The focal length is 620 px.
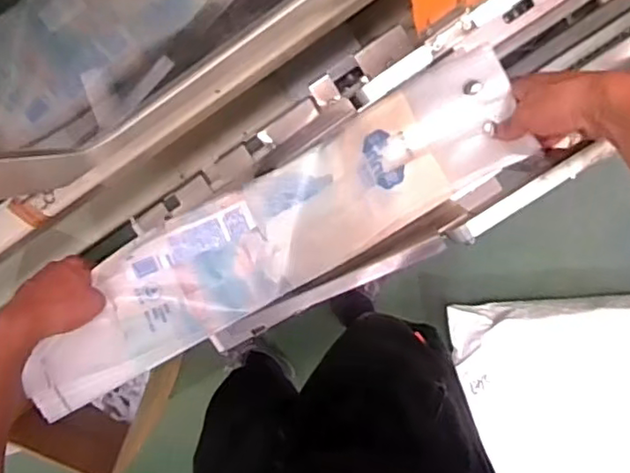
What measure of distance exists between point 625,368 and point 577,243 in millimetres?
302

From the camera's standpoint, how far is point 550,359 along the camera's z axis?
51.23 inches

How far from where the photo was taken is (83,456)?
1179mm

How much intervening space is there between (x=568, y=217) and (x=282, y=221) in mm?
928

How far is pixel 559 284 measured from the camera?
1433mm

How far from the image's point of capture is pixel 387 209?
623mm

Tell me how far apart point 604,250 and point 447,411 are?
0.844 metres

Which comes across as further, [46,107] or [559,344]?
[559,344]

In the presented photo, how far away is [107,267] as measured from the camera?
63.4 cm

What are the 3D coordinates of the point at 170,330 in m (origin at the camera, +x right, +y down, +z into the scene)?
(-0.153, 0.099, 0.644)

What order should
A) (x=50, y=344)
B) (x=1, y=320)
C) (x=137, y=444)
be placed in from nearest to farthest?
1. (x=1, y=320)
2. (x=50, y=344)
3. (x=137, y=444)

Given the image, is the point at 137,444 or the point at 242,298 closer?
the point at 242,298

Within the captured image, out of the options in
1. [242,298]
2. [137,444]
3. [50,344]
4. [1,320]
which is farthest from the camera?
[137,444]

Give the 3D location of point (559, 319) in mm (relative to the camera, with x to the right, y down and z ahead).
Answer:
(507, 171, 1317)

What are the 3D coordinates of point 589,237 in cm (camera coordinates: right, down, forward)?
(60.2, 0.3, 140.2)

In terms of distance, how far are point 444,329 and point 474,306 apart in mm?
83

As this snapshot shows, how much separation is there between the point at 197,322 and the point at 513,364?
887 mm

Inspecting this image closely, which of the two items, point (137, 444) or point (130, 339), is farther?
point (137, 444)

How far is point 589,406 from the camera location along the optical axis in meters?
1.247

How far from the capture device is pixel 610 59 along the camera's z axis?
0.806m

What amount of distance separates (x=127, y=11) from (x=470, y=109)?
37.9 cm

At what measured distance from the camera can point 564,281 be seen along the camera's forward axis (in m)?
1.431

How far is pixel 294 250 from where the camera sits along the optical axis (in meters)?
0.687
